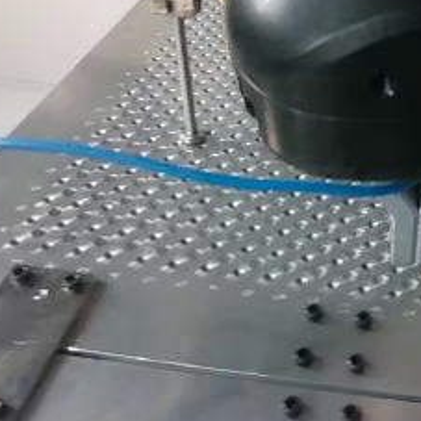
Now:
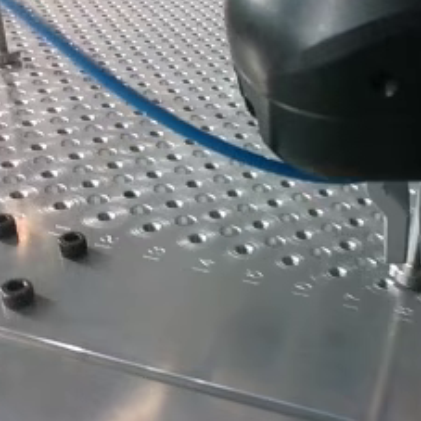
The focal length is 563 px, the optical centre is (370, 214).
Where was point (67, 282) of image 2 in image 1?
[382, 345]
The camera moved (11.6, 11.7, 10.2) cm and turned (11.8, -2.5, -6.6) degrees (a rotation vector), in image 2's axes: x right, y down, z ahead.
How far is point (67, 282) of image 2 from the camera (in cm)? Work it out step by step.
Same point in image 1: (382, 345)
Lens distortion: small
Corrected for the turn = (382, 345) rotated by (-11.8, 2.5, 6.6) degrees = (385, 477)
Parallax in x = 385 - 67 = 318 px
Pixels from centre = 385 - 370 = 15 px
Depth = (focal length * move right - pixels from centre * move ahead) / parallax = (563 * 11.6 - 15 * 10.2) / 318 = (6530.8 - 153) / 318 = 6377.8 / 318 = 20.1 cm
